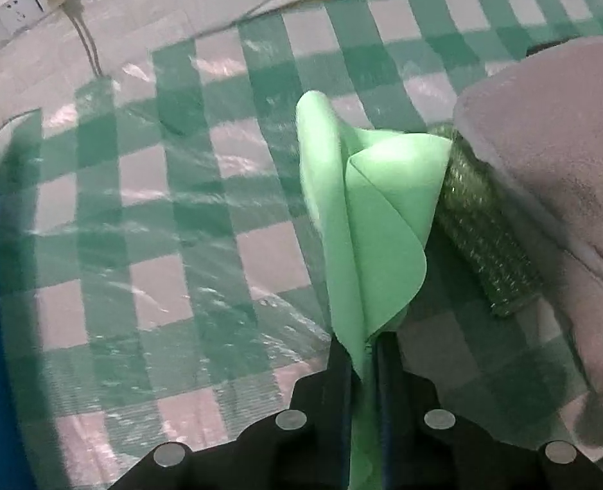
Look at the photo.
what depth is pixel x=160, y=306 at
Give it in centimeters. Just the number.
18.4
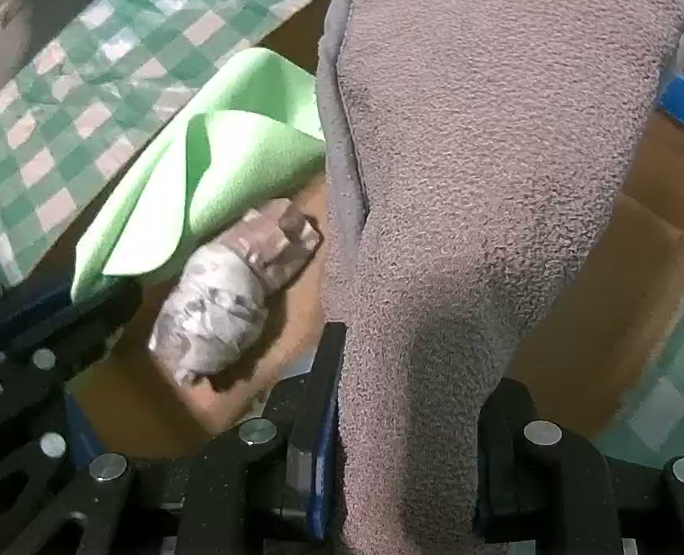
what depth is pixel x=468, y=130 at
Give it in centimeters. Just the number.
8.7
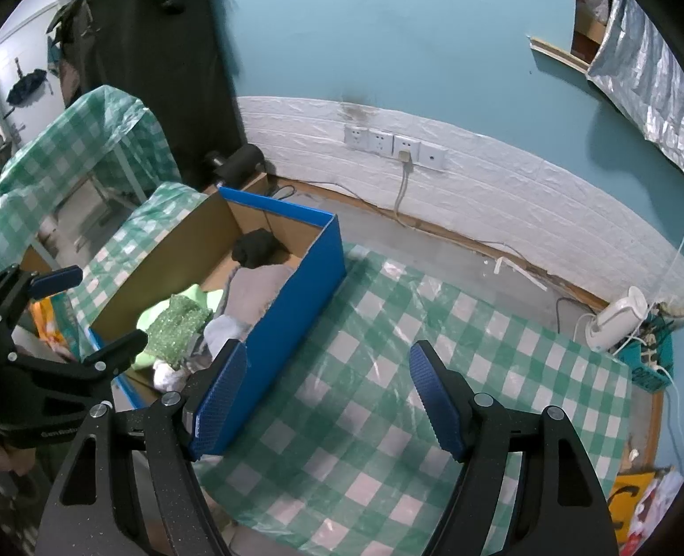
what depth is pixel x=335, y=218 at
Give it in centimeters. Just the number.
30.7
